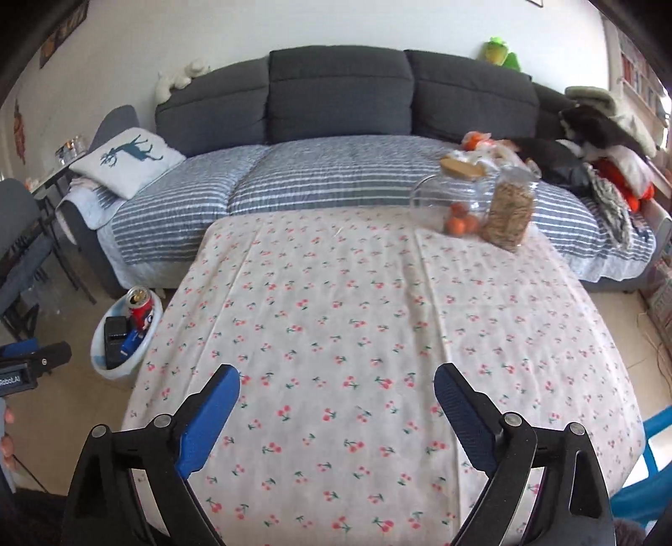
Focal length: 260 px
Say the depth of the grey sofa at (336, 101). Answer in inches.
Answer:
30.7 in
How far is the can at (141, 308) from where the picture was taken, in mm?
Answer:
321 mm
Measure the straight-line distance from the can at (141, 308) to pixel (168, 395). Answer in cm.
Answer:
16.0 cm
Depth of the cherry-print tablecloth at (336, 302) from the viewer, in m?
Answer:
0.352 m
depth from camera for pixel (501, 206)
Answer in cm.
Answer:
38.8 cm
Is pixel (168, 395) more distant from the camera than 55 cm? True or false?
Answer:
false
